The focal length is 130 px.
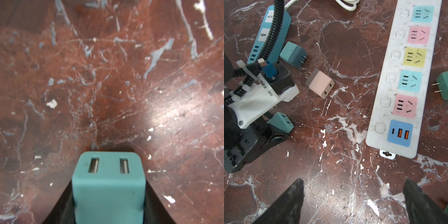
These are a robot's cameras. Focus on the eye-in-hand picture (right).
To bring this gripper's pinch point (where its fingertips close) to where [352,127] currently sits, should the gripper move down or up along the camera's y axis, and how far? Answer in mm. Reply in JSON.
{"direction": "up", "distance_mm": 22}

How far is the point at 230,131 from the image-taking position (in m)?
0.179

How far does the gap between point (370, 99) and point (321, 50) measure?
165mm

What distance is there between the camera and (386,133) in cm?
19.5

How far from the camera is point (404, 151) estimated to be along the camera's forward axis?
18.1 centimetres

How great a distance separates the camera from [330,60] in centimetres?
29.4

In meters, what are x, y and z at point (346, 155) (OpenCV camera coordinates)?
(0.021, 0.078, 0.239)

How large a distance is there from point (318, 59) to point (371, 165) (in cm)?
24.6

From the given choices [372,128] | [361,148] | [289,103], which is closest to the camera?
[372,128]

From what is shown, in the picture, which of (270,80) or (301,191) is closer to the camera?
(301,191)

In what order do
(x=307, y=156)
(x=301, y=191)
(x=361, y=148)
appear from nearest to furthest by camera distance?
(x=301, y=191) → (x=361, y=148) → (x=307, y=156)

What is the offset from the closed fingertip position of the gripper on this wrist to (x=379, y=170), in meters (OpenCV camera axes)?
(0.067, 0.046, 0.121)

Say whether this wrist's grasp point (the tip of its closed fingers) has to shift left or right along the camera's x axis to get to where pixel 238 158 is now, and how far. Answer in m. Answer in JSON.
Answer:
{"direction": "left", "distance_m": 0.140}

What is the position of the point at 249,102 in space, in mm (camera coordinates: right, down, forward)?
(-114, -12, 186)

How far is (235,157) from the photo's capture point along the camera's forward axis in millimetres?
189

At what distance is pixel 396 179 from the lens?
0.203m

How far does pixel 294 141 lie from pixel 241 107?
0.398 ft

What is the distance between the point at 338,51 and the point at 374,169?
0.812 feet

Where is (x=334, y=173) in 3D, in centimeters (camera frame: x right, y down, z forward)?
(-0.2, 10.9, 23.9)

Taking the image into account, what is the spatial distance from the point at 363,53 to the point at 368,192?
258 mm

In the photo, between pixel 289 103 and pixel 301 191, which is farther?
pixel 289 103

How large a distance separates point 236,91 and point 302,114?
13.0 centimetres

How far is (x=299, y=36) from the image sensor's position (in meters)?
0.340

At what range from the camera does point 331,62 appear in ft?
0.960

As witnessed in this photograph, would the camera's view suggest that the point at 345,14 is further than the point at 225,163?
Yes

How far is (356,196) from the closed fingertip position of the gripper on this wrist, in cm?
15.5

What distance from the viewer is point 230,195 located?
304 mm
